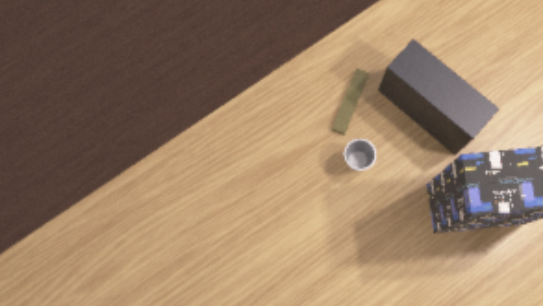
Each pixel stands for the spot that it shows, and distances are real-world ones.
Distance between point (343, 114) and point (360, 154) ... 84 millimetres
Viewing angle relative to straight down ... 13 degrees
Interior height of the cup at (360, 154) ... 47 millimetres
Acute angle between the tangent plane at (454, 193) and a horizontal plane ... 90 degrees
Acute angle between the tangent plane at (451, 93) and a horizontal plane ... 0 degrees
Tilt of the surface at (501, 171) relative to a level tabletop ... 0 degrees
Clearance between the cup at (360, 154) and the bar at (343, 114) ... 33 millimetres
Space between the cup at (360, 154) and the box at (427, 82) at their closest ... 102 millimetres
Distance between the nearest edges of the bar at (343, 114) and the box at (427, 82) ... 27 millimetres
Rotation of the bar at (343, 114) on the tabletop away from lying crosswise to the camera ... 67 degrees
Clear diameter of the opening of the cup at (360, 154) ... 52 millimetres
